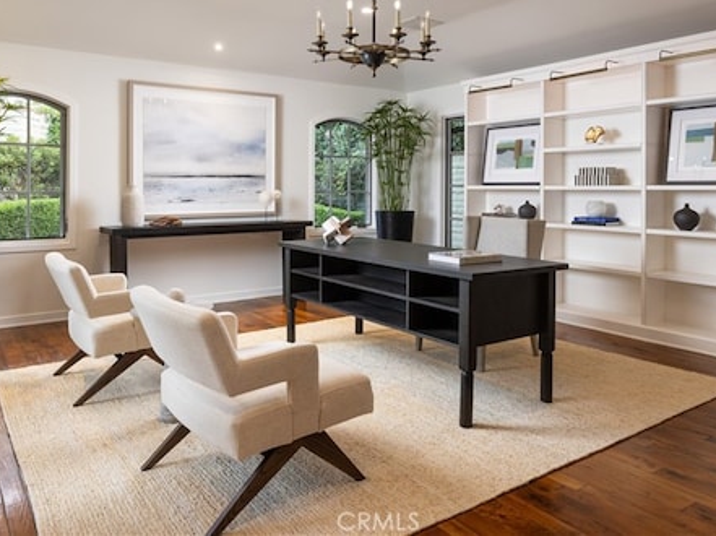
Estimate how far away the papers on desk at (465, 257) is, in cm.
335.6
